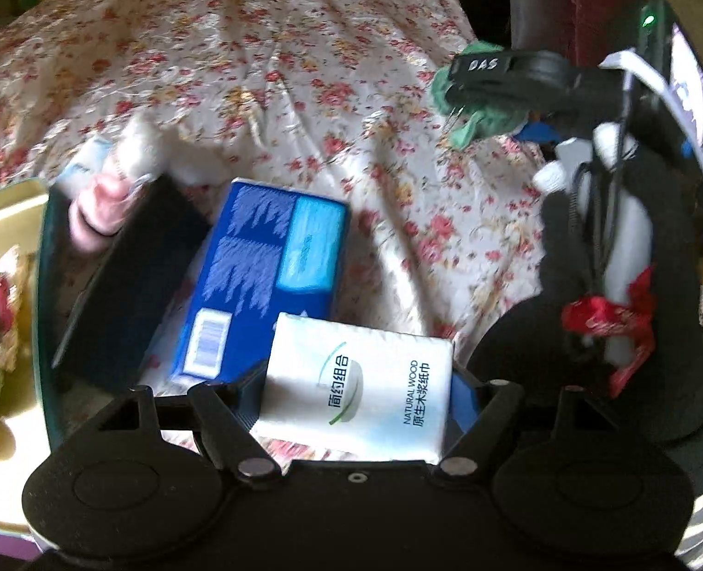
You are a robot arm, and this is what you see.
<question>Camera distance of the white tissue pack near (356, 380) in inches? Number only.</question>
<answer>4.7</answer>
<question>Report the depth value at the blue tissue pack near (259, 279). [inches] Number only.</question>
<answer>8.4</answer>
<question>If you measured from the camera, would the box near (125, 279) or the floral bedsheet near (273, 77) be closer?</question>
<answer>box</answer>
<question>How far does the white tissue pack near (356, 380) sit from the box near (125, 279) in inches? Number only.</question>
<answer>7.1</answer>
